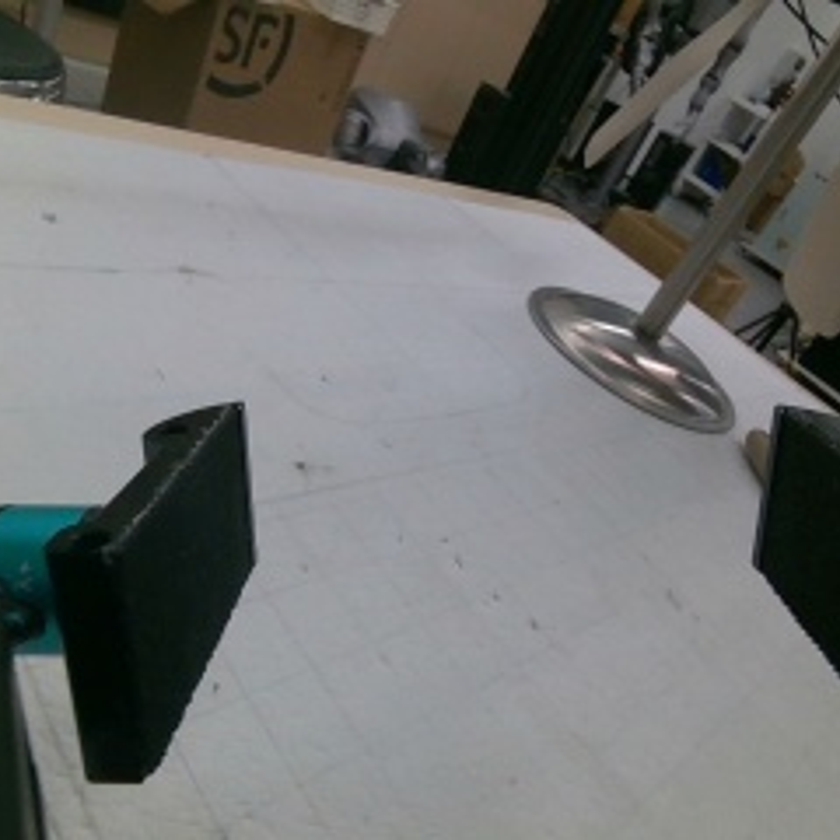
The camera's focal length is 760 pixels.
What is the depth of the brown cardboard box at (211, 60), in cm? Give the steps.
Physical span ≈ 56.2 cm
Edges: (115, 41), (349, 88)
Span in pixels = √((349 - 115)² + (88 - 41)²) = 239 px
Distance from the camera = focal length × physical span / span in pixels = 760 × 56.2 / 239 = 178.7 cm
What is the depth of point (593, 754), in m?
0.207
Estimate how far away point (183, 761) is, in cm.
15.6
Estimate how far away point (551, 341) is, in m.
0.438
